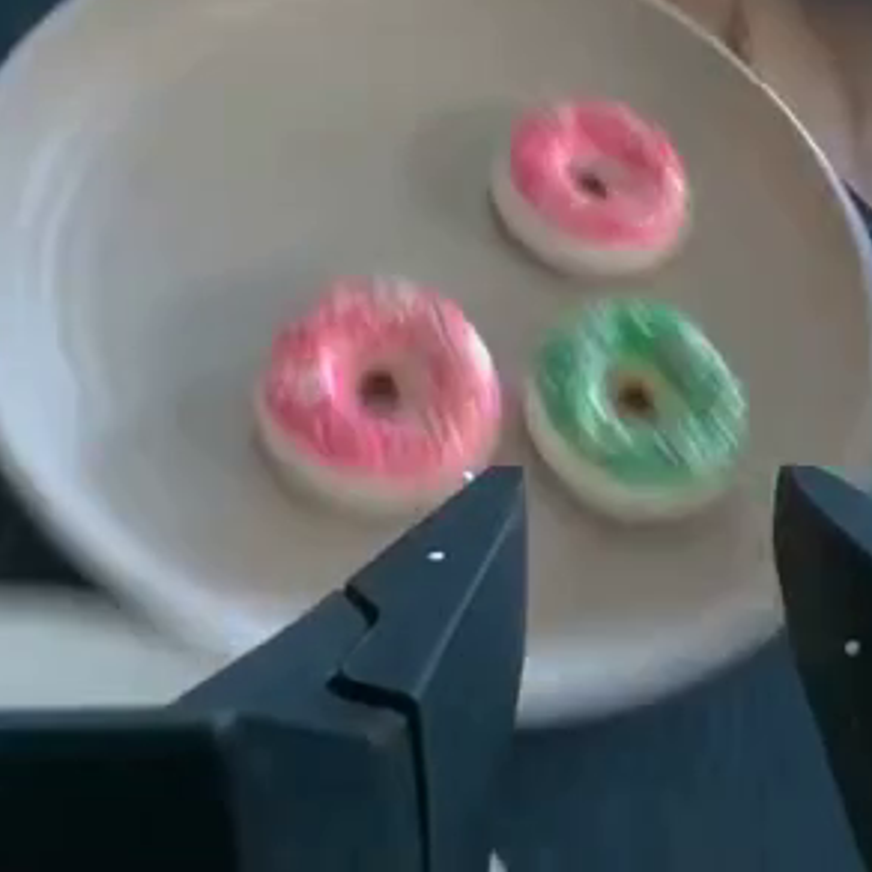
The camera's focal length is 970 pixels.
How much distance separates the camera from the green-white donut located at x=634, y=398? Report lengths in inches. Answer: 8.0
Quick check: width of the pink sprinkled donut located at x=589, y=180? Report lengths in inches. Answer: 1.8
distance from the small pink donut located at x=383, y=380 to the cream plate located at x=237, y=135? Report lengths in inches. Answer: 2.7
